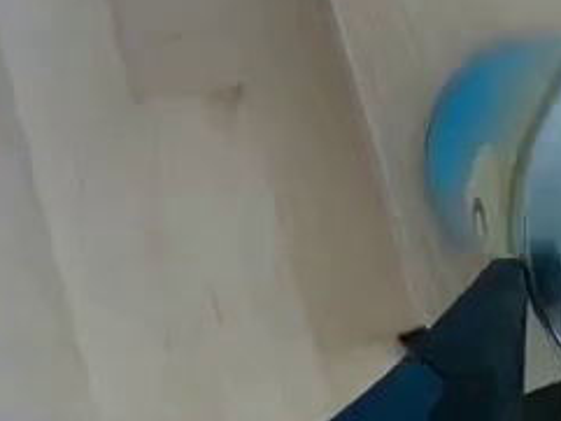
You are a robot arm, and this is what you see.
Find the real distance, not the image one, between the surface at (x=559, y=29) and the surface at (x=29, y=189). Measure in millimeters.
roughly 245 mm
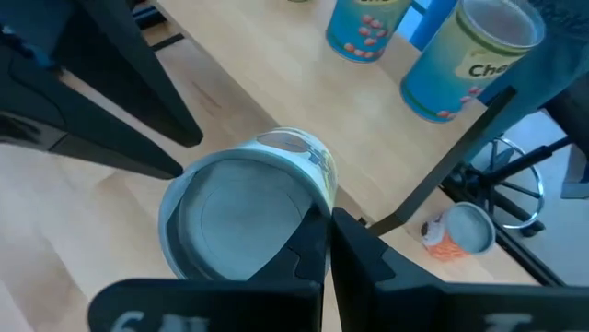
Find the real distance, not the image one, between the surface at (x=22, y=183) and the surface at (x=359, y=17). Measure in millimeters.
roughly 411 mm
